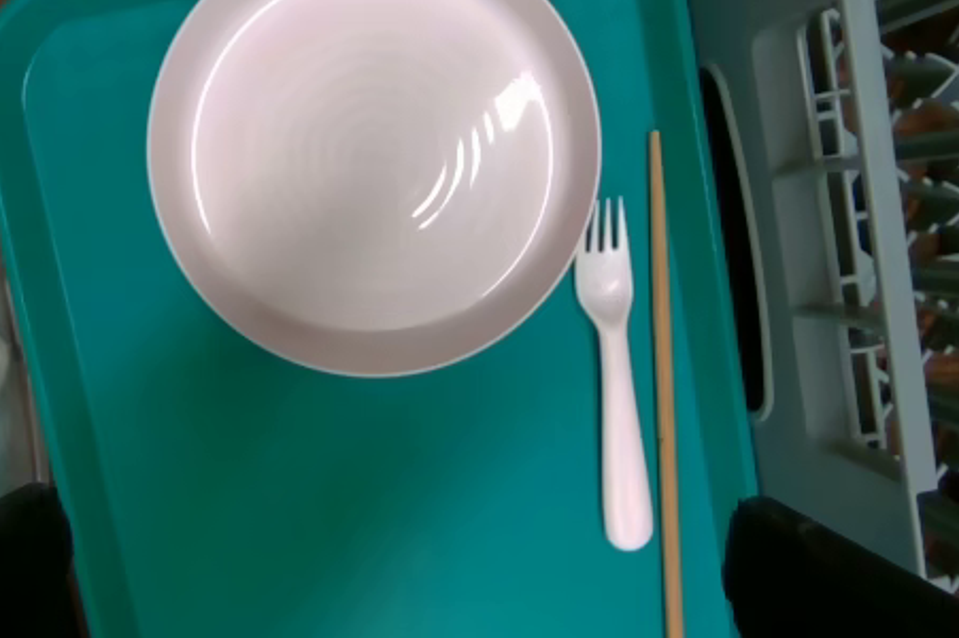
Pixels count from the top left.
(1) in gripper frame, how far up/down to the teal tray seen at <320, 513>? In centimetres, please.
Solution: Down: 16.6 cm.
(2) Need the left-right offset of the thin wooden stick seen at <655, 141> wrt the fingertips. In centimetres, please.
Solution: Right: 11.4 cm.
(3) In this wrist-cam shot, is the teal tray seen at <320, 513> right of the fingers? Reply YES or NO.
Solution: NO.
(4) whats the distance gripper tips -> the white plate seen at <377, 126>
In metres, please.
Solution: Approx. 0.230 m.
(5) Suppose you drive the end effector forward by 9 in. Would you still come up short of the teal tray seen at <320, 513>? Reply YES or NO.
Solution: NO.
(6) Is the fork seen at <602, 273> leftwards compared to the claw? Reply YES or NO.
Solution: NO.
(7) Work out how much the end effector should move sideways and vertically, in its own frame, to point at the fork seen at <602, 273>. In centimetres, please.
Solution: Right: 9.0 cm / down: 6.1 cm.
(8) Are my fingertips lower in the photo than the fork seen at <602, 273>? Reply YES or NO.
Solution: YES.
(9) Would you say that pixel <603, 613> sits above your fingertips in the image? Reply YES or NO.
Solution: NO.
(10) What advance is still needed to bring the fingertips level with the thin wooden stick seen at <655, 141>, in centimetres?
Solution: Approx. 23.2 cm.
